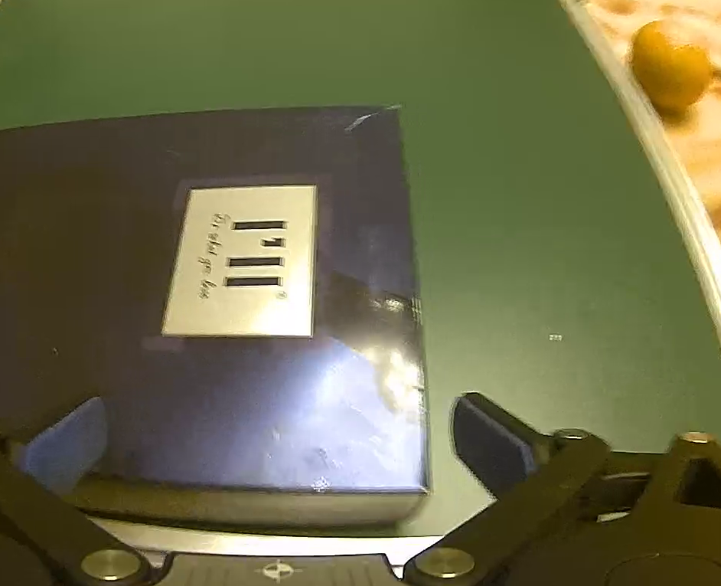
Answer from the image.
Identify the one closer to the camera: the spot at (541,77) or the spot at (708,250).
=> the spot at (708,250)
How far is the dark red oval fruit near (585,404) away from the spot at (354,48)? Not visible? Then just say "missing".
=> missing
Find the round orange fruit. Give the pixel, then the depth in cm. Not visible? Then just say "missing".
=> (670,65), 33.0 cm
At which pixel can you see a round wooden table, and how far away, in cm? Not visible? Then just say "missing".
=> missing
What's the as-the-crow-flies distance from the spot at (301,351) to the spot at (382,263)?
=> 4.3 cm
